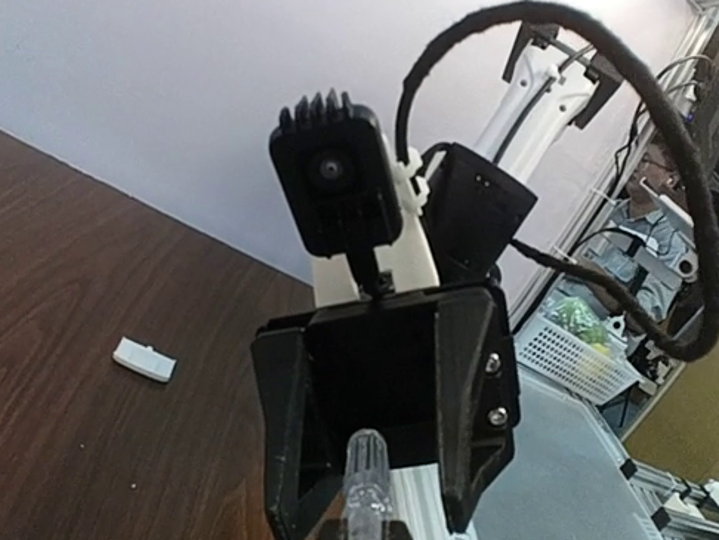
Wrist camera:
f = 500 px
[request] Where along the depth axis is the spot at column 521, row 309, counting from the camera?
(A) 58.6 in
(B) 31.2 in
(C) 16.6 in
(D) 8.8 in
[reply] (B) 31.2 in
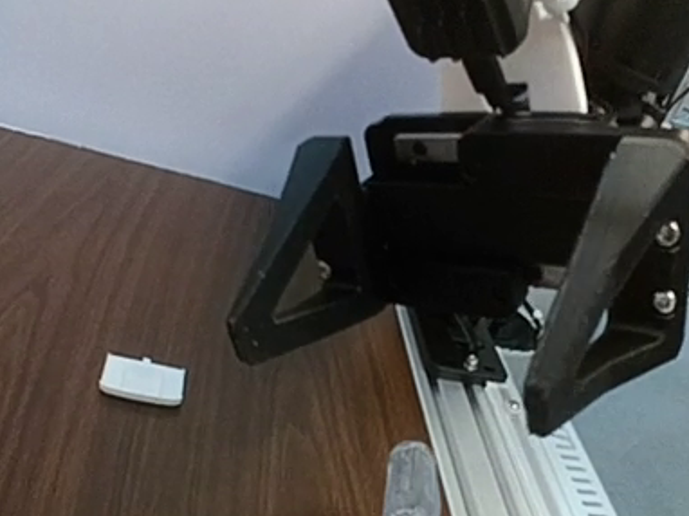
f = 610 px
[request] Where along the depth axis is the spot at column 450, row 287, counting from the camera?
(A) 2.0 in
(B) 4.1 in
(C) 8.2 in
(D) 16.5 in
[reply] (C) 8.2 in
